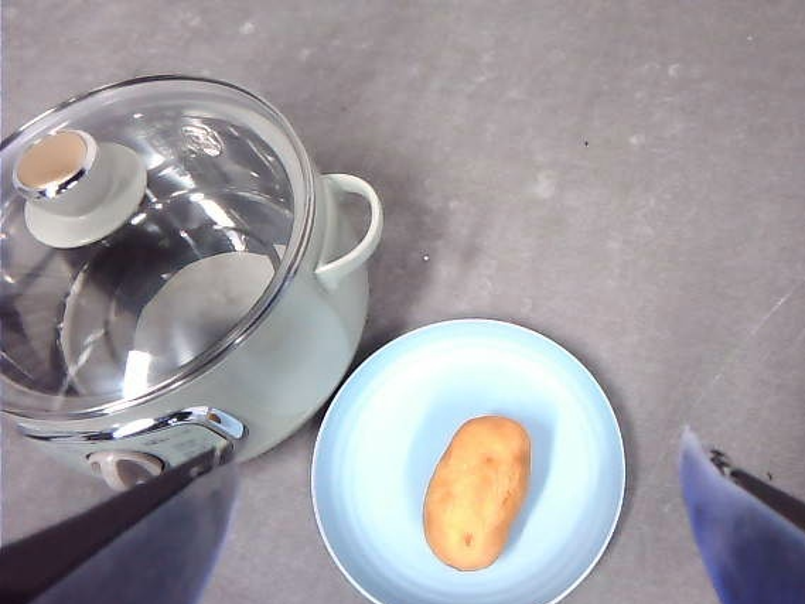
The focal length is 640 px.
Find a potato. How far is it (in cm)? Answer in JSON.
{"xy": [478, 481], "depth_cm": 36.8}
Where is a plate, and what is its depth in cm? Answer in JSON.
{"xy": [447, 374], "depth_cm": 45.3}
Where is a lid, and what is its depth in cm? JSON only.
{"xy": [159, 194], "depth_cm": 46.2}
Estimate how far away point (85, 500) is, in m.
0.453
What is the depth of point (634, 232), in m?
0.494
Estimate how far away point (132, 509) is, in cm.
8.3
